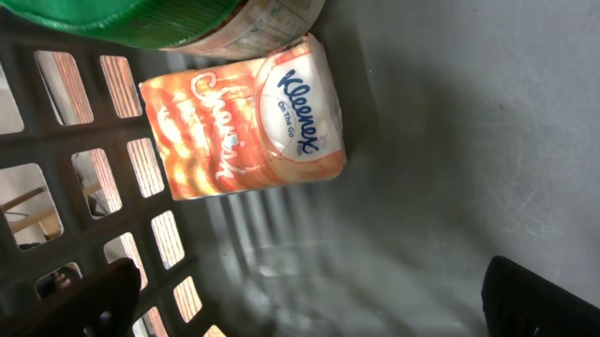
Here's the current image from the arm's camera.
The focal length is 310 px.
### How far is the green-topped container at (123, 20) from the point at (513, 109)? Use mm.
127 mm

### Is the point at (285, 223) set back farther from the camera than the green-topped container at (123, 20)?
yes

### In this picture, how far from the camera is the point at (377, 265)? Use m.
0.14 m

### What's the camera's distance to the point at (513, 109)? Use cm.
11 cm

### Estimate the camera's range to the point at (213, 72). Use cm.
11 cm

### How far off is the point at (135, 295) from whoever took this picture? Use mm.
95 mm

